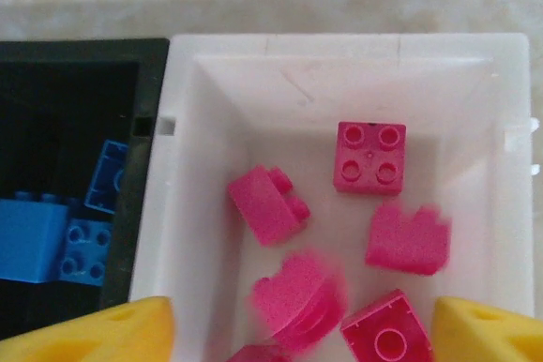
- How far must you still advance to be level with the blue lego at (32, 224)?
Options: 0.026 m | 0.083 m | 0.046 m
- 0.083 m
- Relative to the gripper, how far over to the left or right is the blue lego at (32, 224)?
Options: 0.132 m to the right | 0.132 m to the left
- 0.132 m to the left
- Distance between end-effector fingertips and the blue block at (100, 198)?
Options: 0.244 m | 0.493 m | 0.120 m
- 0.120 m
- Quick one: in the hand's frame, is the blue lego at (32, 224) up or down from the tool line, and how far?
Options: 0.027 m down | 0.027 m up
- 0.027 m down
